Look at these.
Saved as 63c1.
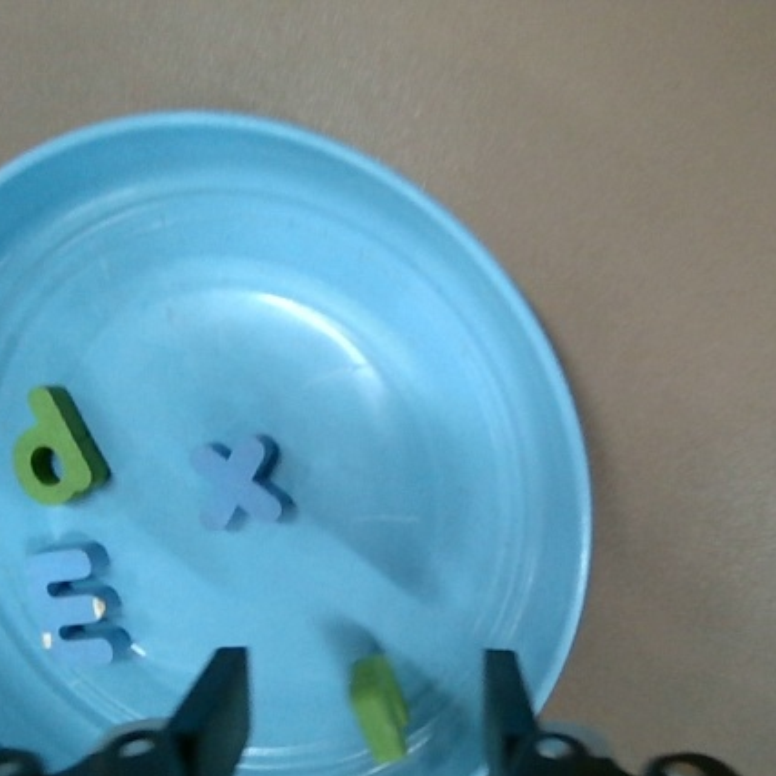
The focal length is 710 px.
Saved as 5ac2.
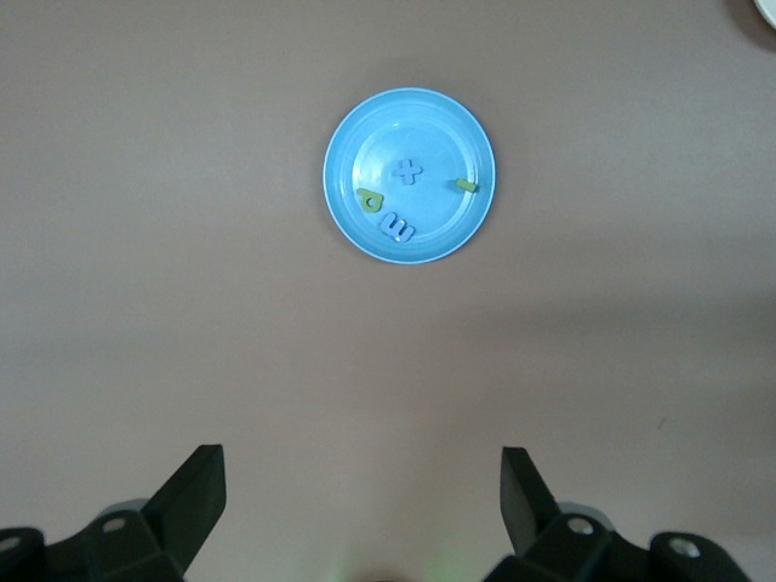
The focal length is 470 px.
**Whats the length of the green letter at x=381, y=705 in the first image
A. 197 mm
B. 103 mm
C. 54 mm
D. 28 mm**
D

